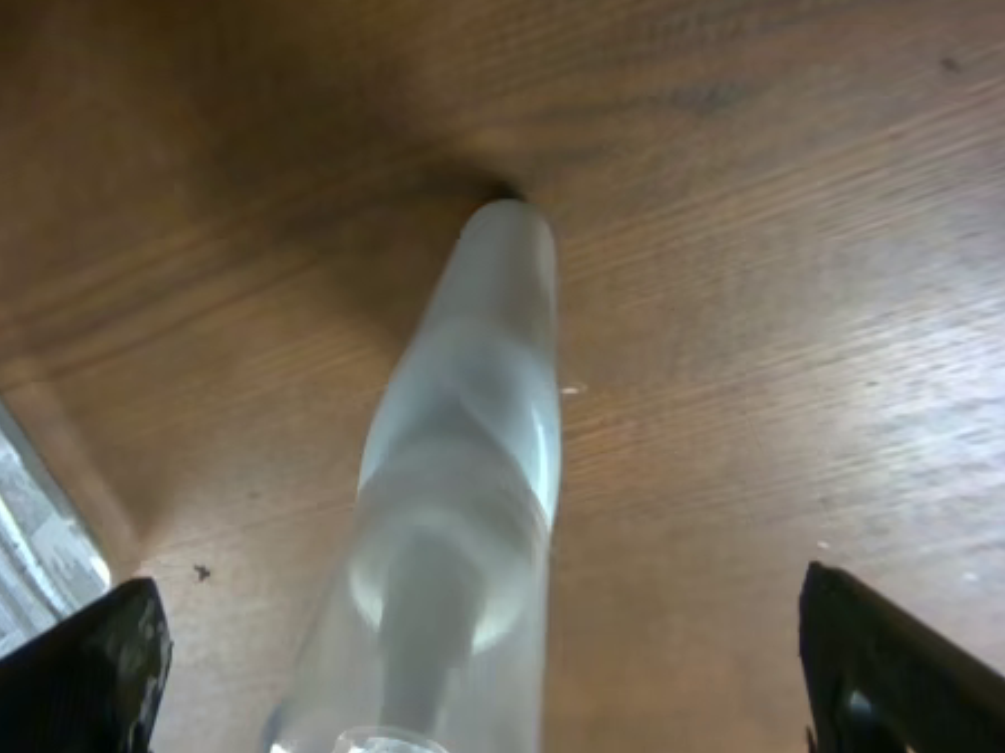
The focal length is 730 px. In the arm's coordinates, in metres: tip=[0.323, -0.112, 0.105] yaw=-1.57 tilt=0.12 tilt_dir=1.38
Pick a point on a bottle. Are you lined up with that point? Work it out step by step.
Bottle: pixel (418, 678)
Where the gripper would land: (452, 619)
Gap right in the image ≈ -0.002 m
Gap up in the image ≈ 0.006 m (as if seen from straight overhead; perspective puts the point's pixel below the landing spot)
Image right, in the arm's axes = (cos(yaw), sin(yaw)) = (cos(-1.57), sin(-1.57)) = (0.001, -1.000)
Image up, in the arm's axes = (-sin(yaw), cos(yaw)) = (1.000, 0.001)
Move = gap right × image right + gap up × image up = -0.002 × (0.001, -1.000) + 0.006 × (1.000, 0.001) = (0.006, 0.002) m
New position = tip + move = (0.323, -0.112) + (0.006, 0.002) = (0.329, -0.110) m
Length of the move = √(0.006² + 0.002²) = 0.006 m
Lined up (within 0.02 m)? 0.006 < 0.02, so yes
